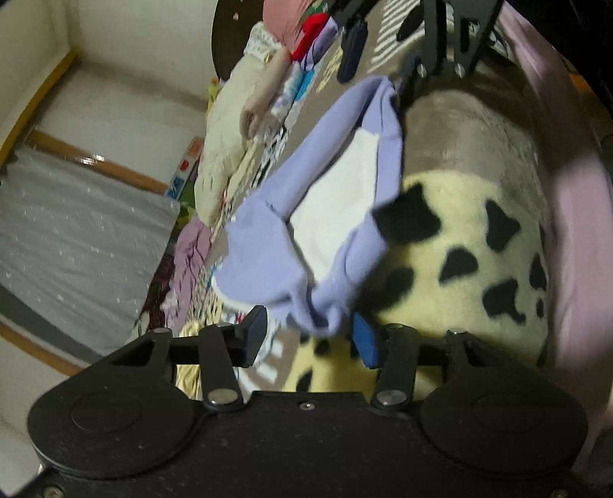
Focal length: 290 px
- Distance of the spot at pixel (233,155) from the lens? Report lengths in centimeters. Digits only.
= 108.1
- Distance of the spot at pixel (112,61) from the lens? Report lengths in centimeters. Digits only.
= 145.9
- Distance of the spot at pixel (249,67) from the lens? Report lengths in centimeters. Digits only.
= 107.9
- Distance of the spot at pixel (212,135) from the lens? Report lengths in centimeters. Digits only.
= 112.5
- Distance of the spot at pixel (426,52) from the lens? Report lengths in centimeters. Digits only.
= 13.5
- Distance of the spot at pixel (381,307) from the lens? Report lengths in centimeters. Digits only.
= 13.4
